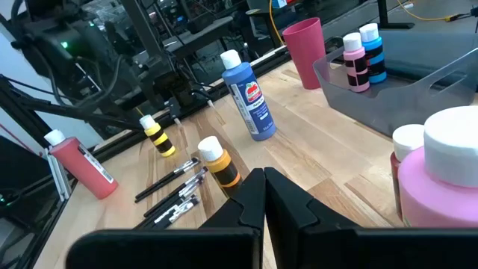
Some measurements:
<question>Estimate the gripper-frame move that brings the fingertips to the blue bottle at (237, 75).</question>
<answer>left by 2.2 cm, then up by 1.1 cm, then forward by 29.8 cm</answer>
<question>Say the move that gets the fingers lined up with the red cup.</question>
<answer>right by 10.0 cm, then up by 7.4 cm</answer>
<question>In which lateral direction, left or right, does the grey tray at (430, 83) sit relative to the gripper?</question>
<answer>right</answer>
<question>wrist view, fingers at the grey tray, up or down?</question>
<answer>up</answer>
<question>How far forward along the gripper's axis does the red cup sit relative to the gripper's fingertips?</question>
<answer>~40.4 cm</answer>
<question>If the hand keeps moving straight where it points, how far until the fingertips are level with the grey tray?</question>
<answer>~17.7 cm</answer>
